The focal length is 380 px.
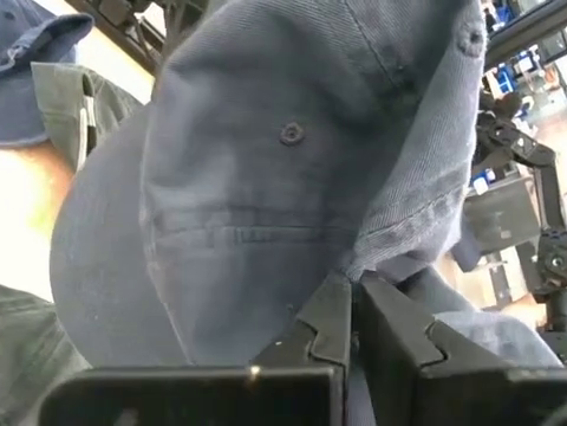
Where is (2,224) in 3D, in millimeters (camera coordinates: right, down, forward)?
(-272, 11, 392)

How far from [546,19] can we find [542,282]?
0.355 m

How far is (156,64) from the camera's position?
599 millimetres

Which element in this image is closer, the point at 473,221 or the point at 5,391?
the point at 5,391

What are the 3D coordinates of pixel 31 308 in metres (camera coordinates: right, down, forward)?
(-0.221, 0.084, 0.353)

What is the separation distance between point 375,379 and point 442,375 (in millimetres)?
36

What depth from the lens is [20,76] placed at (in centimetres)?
43.8

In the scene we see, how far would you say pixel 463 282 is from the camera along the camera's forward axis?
3431 millimetres

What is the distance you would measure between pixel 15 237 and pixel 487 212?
3.069 metres

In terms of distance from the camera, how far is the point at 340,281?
0.314 feet

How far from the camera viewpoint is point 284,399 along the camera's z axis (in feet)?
0.117

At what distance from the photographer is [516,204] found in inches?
108.41

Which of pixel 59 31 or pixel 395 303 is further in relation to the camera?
pixel 59 31

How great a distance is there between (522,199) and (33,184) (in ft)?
10.193

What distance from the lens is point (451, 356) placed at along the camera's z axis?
2.28 inches

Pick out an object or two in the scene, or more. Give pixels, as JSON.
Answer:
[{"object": "blue-grey hat", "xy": [287, 178]}]

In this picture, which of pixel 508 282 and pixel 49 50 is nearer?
pixel 49 50

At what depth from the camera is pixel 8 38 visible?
43.9 cm
